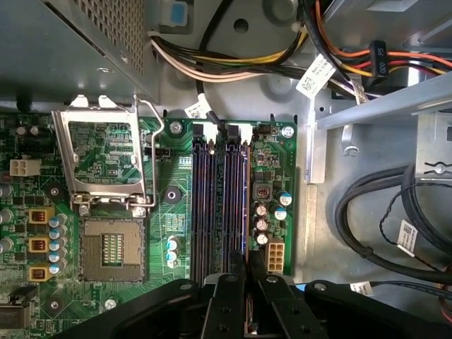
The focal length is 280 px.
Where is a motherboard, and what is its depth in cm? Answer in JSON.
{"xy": [169, 184], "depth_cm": 18.0}
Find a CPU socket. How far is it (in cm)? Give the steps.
Pixel: (109, 250)
Endpoints: (80, 249), (143, 249)
Size in pixels = 143 - 80 = 63 px
Physical size ≈ 4.0 cm
Distance = focal length * physical size / size in pixels = 280 * 4.0 / 63 = 17.8 cm
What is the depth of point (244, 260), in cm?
15.2
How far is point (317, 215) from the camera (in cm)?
19.9
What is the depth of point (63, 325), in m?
0.182
